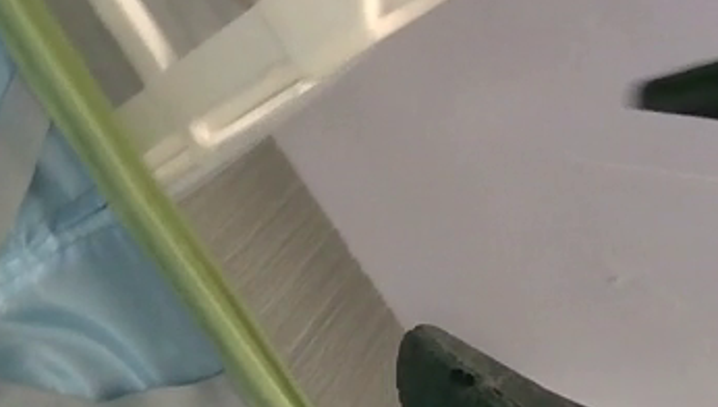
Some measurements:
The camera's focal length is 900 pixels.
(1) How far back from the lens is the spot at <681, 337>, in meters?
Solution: Relative to the camera, the spot at <681, 337> sits at a depth of 0.642 m.
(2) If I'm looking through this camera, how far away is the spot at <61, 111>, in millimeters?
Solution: The distance between the lens and the spot at <61, 111> is 346 mm.
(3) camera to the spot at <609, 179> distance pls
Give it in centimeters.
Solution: The z-distance from the camera to the spot at <609, 179> is 60.8 cm.
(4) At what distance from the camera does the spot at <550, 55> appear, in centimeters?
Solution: From the viewpoint of this photo, the spot at <550, 55> is 58.5 cm away.
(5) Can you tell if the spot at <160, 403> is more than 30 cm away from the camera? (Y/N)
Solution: Y
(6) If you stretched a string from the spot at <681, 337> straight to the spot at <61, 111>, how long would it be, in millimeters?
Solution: The 3D distance between the spot at <681, 337> and the spot at <61, 111> comes to 458 mm.
